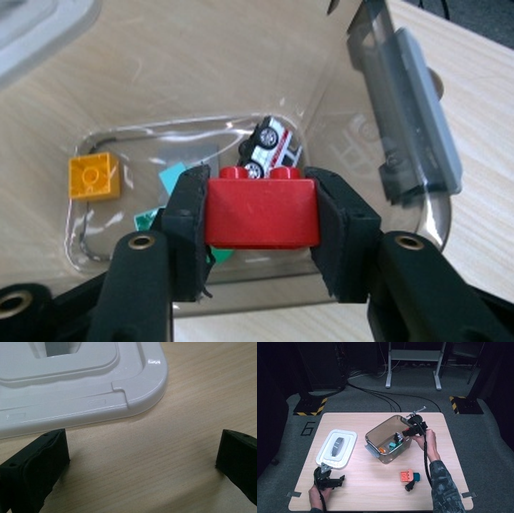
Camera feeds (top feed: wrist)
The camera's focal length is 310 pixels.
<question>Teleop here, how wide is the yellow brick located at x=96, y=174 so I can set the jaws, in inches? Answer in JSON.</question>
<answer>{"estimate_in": 1.5}</answer>
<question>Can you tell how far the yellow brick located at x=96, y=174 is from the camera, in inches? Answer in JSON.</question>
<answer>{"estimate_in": 9.4}</answer>
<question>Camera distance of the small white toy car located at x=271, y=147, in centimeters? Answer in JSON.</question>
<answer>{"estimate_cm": 21.4}</answer>
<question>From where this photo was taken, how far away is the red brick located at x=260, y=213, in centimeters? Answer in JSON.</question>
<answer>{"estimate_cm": 8.7}</answer>
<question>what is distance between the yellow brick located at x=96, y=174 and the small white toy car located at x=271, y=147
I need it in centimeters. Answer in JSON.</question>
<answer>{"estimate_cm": 13.5}</answer>
